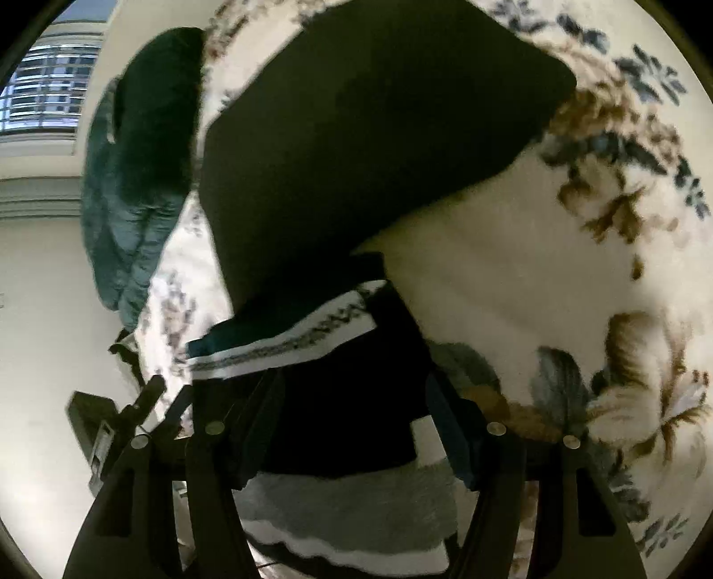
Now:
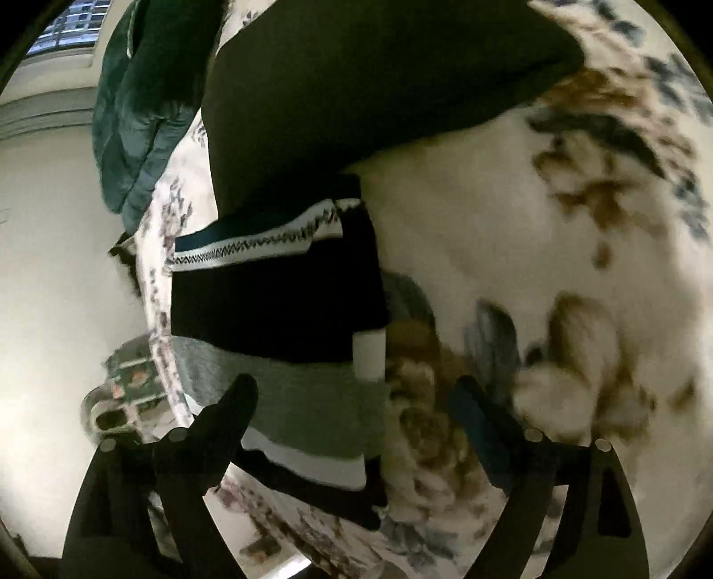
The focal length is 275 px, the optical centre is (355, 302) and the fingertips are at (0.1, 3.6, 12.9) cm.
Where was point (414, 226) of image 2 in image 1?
[458, 289]
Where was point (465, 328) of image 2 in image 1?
[530, 380]
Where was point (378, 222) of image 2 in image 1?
[417, 293]
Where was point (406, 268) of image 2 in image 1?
[458, 335]
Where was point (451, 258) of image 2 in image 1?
[502, 313]
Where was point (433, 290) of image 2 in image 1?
[491, 350]
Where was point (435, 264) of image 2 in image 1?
[487, 323]
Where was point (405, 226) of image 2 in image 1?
[448, 290]
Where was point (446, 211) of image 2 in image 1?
[486, 267]
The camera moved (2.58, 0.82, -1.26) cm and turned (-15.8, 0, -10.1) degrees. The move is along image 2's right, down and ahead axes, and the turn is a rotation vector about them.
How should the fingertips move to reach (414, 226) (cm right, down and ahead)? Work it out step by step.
Same point in image 1: (458, 289)
Lens distortion: small
With the camera's turn undone = (458, 289) rotated by (15.8, 0, 10.1) degrees = (470, 230)
Shift in x = 470 - 414 = 56 px
Pixels from centre = 470 - 355 = 115 px
Depth = (focal length × move right - pixels from centre × move ahead) / shift = (275 × 2.58 - 115 × (-1.26)) / 56 = (709.5 - (-144.9)) / 56 = 854.4 / 56 = 15.3 cm
Right of the camera ≈ 3.4 cm
Down from the camera ≈ -4.4 cm
Offset = (right, down, depth) - fingertips = (3.4, -4.4, 15.3) - (0.1, 3.6, 12.9) = (3.3, -8.0, 2.4) cm
Between the fingers? no
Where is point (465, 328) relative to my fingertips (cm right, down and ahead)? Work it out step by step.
Same point in image 1: (530, 380)
Lens distortion: too large to triangulate
Estimated depth ≈ 13.9 cm
Right of the camera ≈ 5.9 cm
Down from the camera ≈ 1.4 cm
Offset = (right, down, depth) - fingertips = (5.9, 1.4, 13.9) - (0.1, 3.6, 12.9) = (5.8, -2.2, 1.0) cm
Between the fingers? no
